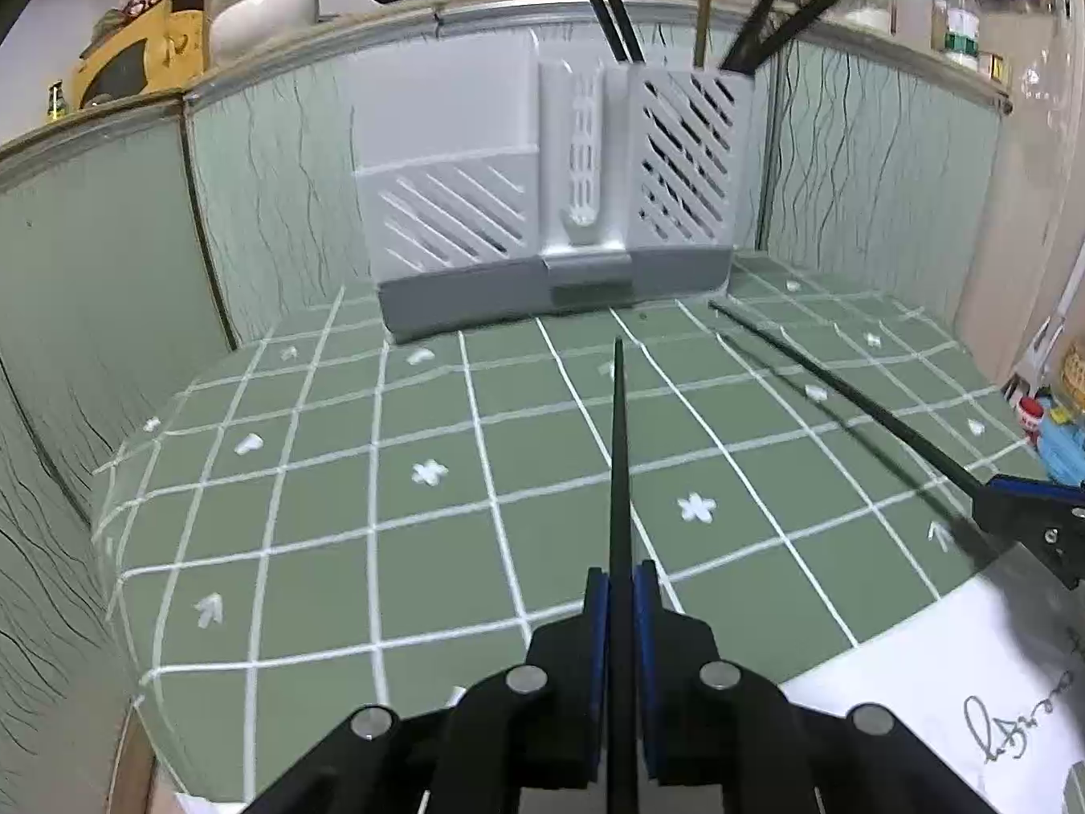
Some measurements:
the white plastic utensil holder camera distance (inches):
10
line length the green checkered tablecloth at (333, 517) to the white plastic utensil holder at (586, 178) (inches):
9
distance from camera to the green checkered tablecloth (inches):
7
